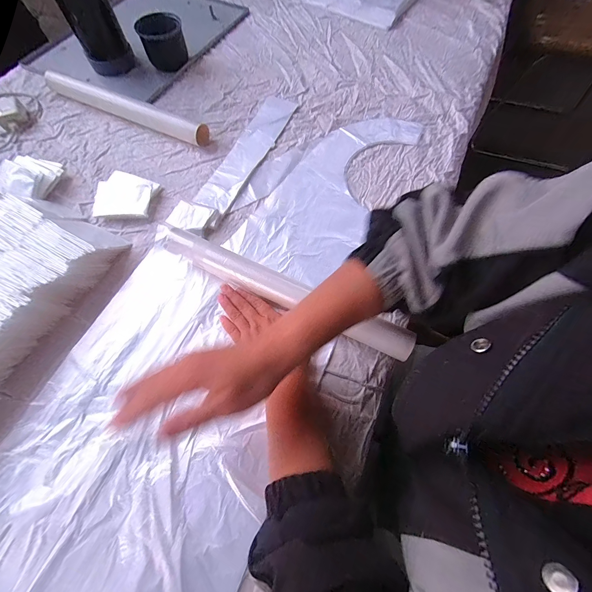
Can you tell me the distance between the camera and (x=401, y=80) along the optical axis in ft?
2.00

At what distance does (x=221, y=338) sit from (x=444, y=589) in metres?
0.31

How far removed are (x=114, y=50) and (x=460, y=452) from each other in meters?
0.87

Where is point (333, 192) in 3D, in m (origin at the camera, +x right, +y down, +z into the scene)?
(0.062, -0.173, 0.484)

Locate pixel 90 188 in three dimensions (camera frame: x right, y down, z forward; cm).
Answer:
(-35.5, -18.5, 49.7)

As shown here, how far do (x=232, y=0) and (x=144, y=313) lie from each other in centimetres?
87.2

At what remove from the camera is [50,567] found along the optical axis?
28.5cm

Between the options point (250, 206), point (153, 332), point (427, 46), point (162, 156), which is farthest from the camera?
point (427, 46)

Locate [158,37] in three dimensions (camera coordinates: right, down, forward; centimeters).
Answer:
(-28.0, -52.6, 58.7)

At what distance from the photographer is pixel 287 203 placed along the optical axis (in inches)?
18.76

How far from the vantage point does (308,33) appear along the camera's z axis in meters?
0.69

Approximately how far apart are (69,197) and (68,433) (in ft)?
1.24

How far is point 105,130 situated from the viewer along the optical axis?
0.56 m

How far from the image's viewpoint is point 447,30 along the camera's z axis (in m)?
0.68

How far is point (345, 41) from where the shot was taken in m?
0.67

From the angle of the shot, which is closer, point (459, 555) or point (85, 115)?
point (459, 555)

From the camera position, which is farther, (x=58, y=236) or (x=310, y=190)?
(x=310, y=190)

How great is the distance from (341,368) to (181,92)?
64.3cm

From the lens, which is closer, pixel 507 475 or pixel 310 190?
pixel 507 475

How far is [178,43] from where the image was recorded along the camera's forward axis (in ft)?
1.97

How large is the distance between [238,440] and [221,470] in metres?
0.03

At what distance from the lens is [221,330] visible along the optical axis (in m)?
0.39

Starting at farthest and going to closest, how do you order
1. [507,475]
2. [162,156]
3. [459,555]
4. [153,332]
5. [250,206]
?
[162,156] → [250,206] → [153,332] → [507,475] → [459,555]
